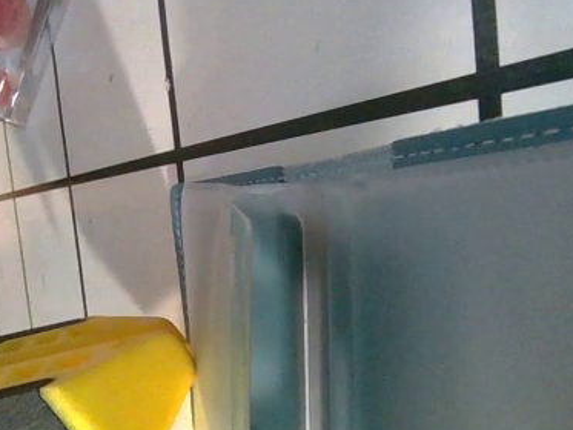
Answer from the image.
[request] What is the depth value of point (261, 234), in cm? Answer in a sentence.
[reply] Point (261, 234) sits about 11.5 cm away.
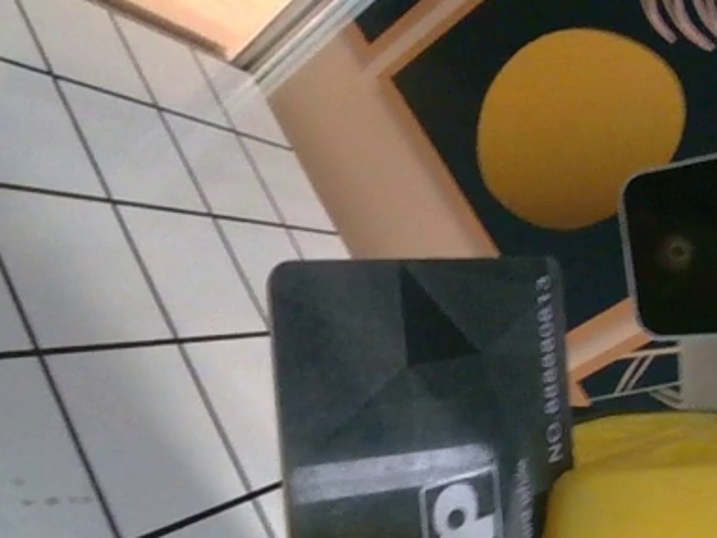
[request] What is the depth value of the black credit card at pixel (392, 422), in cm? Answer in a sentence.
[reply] The black credit card at pixel (392, 422) sits about 9.2 cm away.
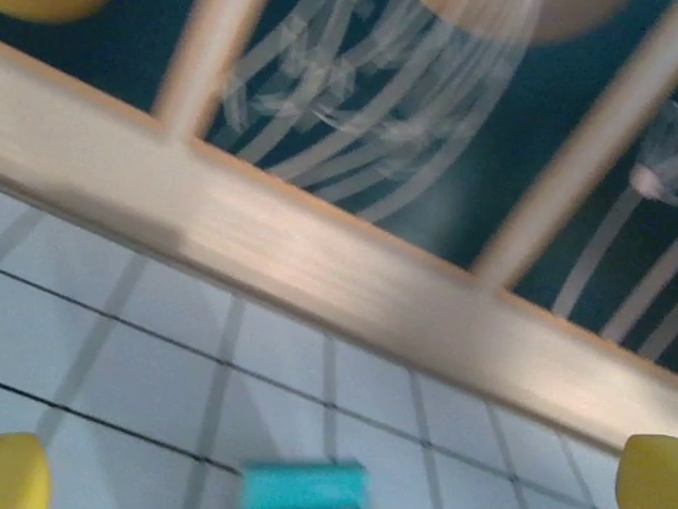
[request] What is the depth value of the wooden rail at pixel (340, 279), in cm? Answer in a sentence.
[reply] The wooden rail at pixel (340, 279) sits about 60.1 cm away.
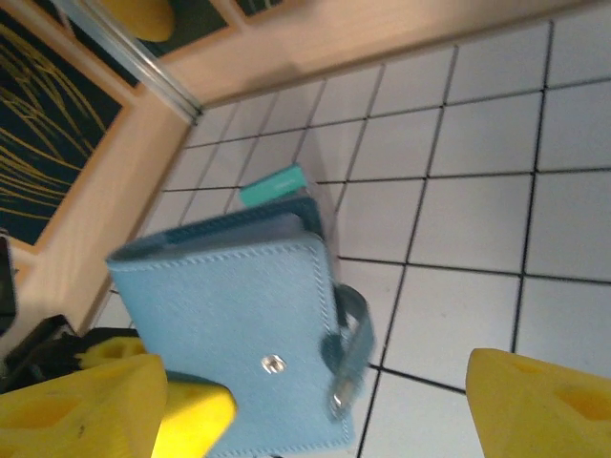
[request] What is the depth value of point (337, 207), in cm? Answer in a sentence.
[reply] Point (337, 207) sits about 44.7 cm away.
